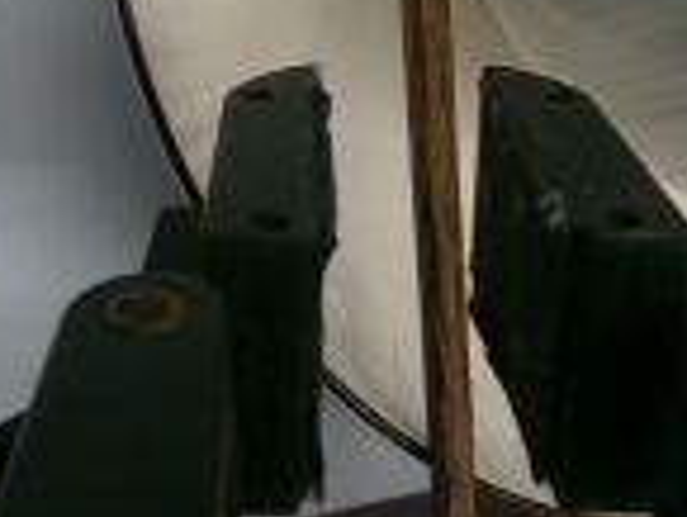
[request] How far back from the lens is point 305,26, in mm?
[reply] roughly 148mm
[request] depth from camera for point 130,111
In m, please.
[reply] roughly 0.145m
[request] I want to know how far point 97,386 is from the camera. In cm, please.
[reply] roughly 6.7cm
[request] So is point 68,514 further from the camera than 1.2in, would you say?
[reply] yes
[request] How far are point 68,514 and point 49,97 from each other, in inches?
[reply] roughly 3.7in
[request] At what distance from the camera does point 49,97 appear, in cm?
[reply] roughly 13.9cm
